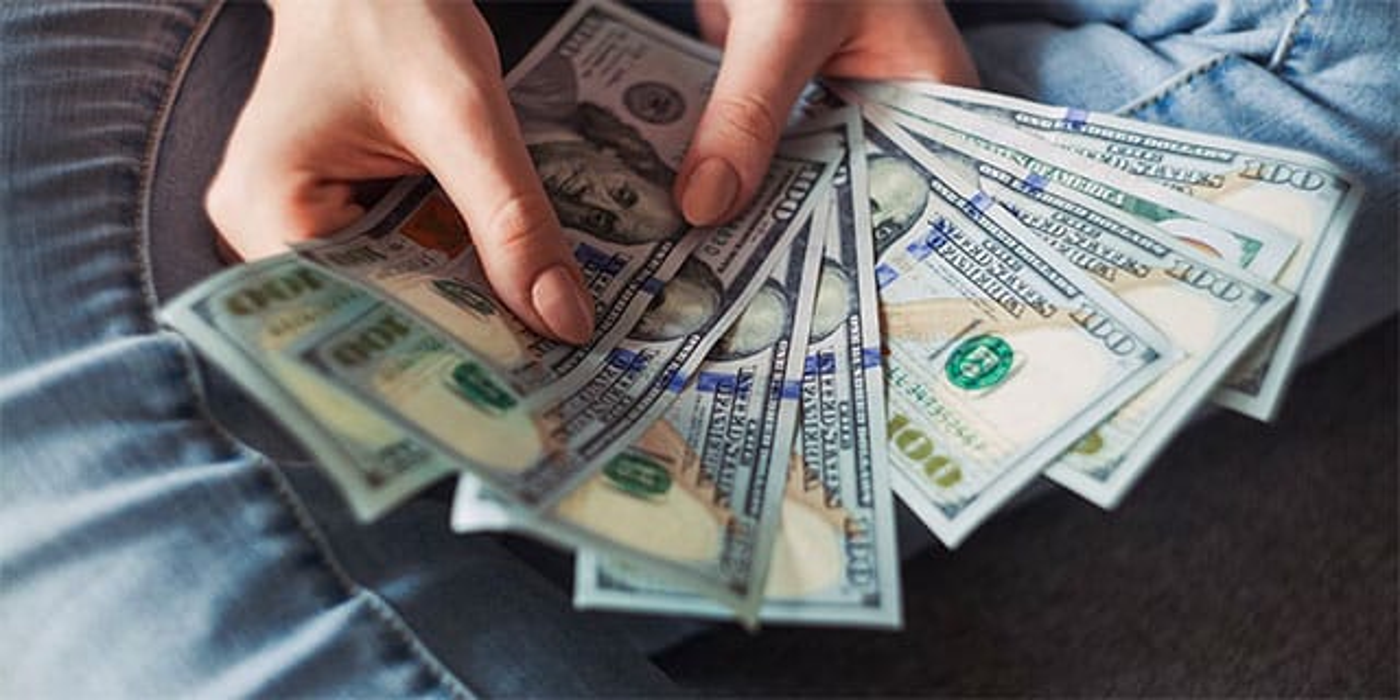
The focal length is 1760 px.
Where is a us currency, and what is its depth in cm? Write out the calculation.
Location: (821, 460)
Endpoints: (773, 617), (856, 114)
Size in the image = √((856 - 773)² + (617 - 114)²) = 510 px
Actual size ≈ 10.9 cm
Depth = focal length · actual size / size in the image = 1760 · 10.9 / 510 = 37.6 cm
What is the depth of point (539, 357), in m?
0.387
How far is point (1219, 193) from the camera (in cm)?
40.2
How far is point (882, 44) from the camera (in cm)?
44.4
